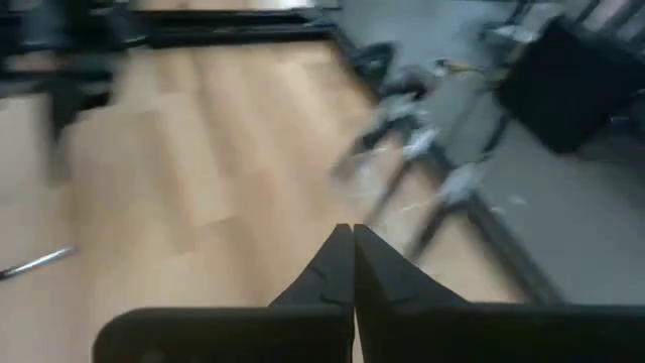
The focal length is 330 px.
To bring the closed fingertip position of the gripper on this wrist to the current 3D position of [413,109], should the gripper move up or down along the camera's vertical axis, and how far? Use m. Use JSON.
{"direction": "up", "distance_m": 0.096}

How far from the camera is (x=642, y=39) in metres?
1.93

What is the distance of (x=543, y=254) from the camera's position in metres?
1.53

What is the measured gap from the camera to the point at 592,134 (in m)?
1.89

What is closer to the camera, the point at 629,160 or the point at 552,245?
the point at 552,245

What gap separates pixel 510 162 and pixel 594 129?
19.43 inches

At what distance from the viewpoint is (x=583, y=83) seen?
181.2 cm

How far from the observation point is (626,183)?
79.08 inches

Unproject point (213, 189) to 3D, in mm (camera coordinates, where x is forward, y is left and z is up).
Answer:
(349, 113, -7)

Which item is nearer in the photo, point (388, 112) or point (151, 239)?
point (151, 239)

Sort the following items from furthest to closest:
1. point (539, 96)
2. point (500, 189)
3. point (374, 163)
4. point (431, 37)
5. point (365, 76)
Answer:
1. point (431, 37)
2. point (539, 96)
3. point (500, 189)
4. point (365, 76)
5. point (374, 163)

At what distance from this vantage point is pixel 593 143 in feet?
7.20

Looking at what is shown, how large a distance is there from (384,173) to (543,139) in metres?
2.15

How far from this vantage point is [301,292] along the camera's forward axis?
6.2cm

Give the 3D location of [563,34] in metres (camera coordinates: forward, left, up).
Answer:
(1.809, -1.366, 0.826)

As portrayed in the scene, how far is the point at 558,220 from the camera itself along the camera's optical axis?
66.69 inches

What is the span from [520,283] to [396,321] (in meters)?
0.36

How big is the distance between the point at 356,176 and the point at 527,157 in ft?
6.51

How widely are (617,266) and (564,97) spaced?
37.98 inches

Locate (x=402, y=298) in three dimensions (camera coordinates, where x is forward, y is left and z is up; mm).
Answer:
(61, -16, -22)

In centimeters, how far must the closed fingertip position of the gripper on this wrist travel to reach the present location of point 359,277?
2.7

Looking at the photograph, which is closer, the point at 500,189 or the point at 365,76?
the point at 365,76

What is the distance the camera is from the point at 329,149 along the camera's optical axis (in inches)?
16.66

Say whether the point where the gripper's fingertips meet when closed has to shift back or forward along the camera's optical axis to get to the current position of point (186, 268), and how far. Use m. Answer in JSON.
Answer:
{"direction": "forward", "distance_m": 0.184}

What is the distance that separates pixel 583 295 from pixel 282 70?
1.68 metres

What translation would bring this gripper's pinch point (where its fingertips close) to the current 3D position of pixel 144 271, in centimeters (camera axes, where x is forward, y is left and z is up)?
(17.4, 16.3, -5.9)

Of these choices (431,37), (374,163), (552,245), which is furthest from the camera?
(431,37)
